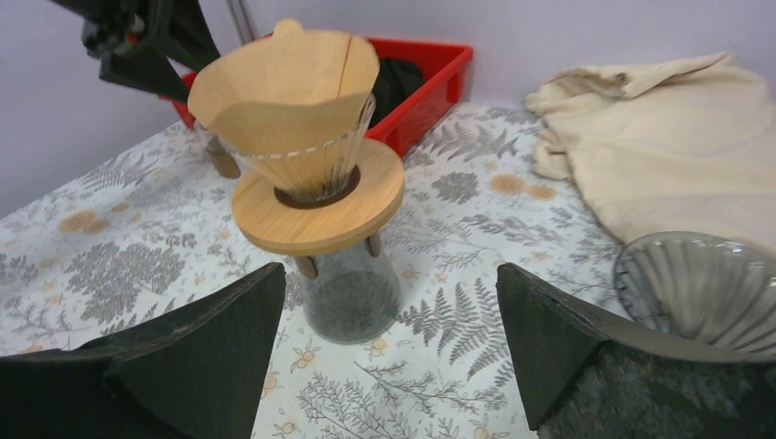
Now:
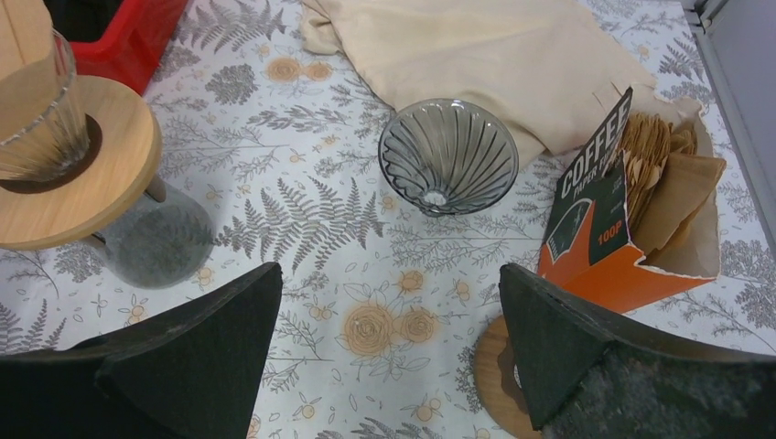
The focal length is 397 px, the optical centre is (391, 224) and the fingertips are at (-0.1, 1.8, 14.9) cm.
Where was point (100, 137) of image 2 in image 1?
[357, 181]
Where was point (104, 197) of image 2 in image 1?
[344, 225]
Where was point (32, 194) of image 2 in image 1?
[294, 208]
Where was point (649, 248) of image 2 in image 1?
out of view
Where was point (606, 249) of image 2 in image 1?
out of view
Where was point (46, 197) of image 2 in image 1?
[302, 213]
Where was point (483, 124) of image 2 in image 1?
[764, 280]
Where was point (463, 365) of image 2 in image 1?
out of view
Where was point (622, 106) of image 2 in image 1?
out of view
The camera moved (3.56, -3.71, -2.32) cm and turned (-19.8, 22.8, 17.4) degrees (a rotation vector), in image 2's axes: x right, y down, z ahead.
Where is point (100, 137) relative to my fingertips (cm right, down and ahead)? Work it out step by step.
Match in image 1: (357, 181)
Lens distortion: small
Corrected for the turn = (357, 181) rotated by (19.8, -22.8, -17.4) degrees = (130, 58)
Shift in y = 58 - 137 = -79 px
Pixels from centre = 58 - 224 = -166 px
Depth = (focal length × move down - pixels from centre × move ahead) / shift = (397 × (-3.71) - (-166) × (-2.32)) / (-79) = (-1472.87 - 385.12) / (-79) = -1857.99 / (-79) = 23.5 cm
Right of the camera ≈ -17.5 cm
Down from the camera ≈ -5.2 cm
Offset = (right, down, depth) - fingertips = (-17.5, -5.2, 23.5) - (-0.1, 1.8, 14.9) = (-17.4, -7.0, 8.6) cm
Between the fingers? no
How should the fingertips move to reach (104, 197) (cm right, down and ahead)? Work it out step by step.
Match in image 1: (344, 225)
Lens distortion: small
Corrected for the turn = (344, 225) rotated by (19.8, -22.8, -17.4) degrees = (138, 117)
Shift in y = 117 - 197 = -80 px
Pixels from centre = 117 - 224 = -107 px
Depth = (focal length × move down - pixels from centre × move ahead) / shift = (397 × (-3.71) - (-107) × (-2.32)) / (-80) = (-1472.87 - 248.24) / (-80) = -1721.11 / (-80) = 21.5 cm
Right of the camera ≈ -15.7 cm
Down from the camera ≈ -1.5 cm
Offset = (right, down, depth) - fingertips = (-15.7, -1.5, 21.5) - (-0.1, 1.8, 14.9) = (-15.6, -3.3, 6.6) cm
Between the fingers? no
